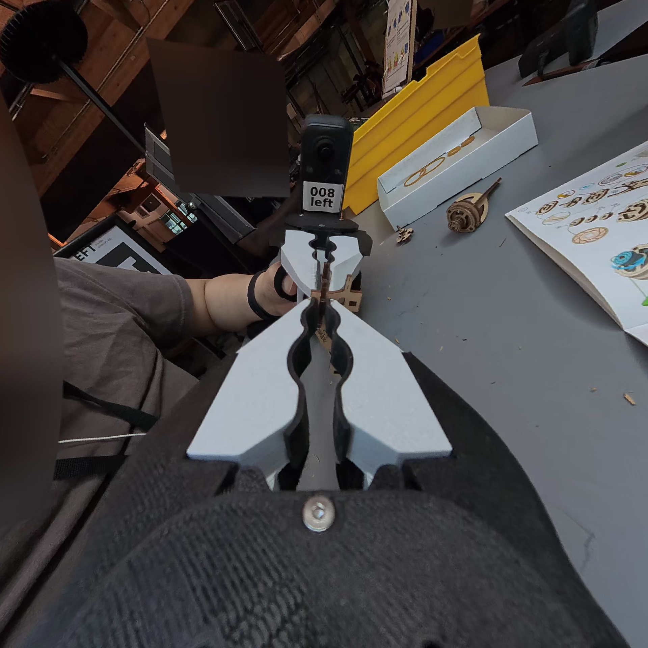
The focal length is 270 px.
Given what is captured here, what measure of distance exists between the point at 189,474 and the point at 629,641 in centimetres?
13.0

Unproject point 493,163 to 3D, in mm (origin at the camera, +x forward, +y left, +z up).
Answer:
(302, -188, 178)

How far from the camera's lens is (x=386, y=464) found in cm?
6.5

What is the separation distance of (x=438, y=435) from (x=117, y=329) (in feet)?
1.230

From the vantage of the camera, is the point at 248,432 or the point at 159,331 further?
the point at 159,331

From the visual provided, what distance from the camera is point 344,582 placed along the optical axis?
0.042 meters

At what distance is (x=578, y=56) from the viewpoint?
1.168 feet

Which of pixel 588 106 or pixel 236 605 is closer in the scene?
pixel 236 605

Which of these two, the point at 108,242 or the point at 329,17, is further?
the point at 329,17

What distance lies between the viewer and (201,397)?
0.079 m

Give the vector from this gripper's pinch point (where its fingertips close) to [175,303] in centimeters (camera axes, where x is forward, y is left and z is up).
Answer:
(26.5, 22.7, 1.9)

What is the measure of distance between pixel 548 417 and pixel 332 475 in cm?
12.1

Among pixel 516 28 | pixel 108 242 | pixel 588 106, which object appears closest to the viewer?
pixel 588 106

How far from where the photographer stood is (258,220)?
3.234 feet

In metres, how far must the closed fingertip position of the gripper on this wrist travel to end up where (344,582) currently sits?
0.123

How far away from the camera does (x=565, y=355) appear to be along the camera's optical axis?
0.136 m

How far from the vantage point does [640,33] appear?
1.029ft

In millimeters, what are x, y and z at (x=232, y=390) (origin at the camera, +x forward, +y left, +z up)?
(81, 27, -20)

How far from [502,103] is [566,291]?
1.546 ft

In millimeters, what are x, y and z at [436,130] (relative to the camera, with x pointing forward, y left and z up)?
(453, -188, 322)

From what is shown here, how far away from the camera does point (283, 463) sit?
0.246 feet

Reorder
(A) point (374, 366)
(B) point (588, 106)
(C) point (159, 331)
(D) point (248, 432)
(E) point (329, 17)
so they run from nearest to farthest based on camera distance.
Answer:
1. (D) point (248, 432)
2. (A) point (374, 366)
3. (B) point (588, 106)
4. (C) point (159, 331)
5. (E) point (329, 17)

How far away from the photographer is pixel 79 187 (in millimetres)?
4408

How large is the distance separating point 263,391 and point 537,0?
310.2 centimetres

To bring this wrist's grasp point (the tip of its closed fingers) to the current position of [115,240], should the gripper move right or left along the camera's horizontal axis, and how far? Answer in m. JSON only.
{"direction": "left", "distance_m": 0.578}

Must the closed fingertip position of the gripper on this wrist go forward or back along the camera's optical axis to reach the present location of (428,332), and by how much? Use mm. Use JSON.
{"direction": "forward", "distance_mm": 52}

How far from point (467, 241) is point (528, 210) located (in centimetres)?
4.7
